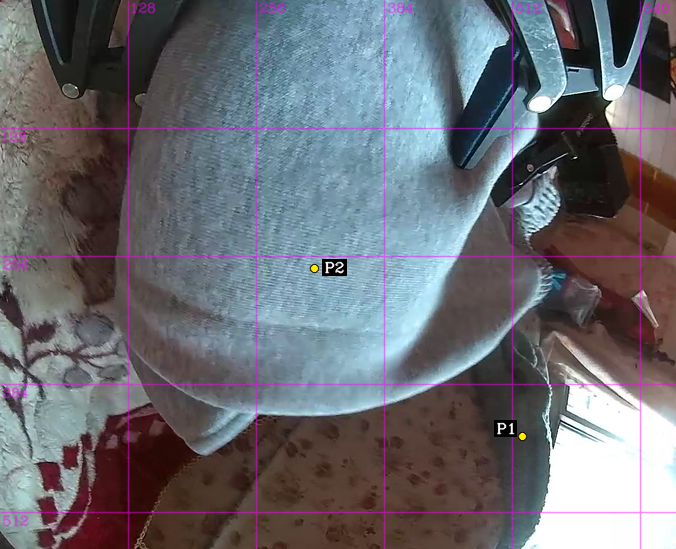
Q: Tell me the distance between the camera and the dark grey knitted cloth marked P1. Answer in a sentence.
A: It's 0.517 m away.
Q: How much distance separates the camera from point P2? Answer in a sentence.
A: I'd estimate 0.083 m.
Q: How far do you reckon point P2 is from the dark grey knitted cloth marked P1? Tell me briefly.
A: Around 0.723 m, point to point.
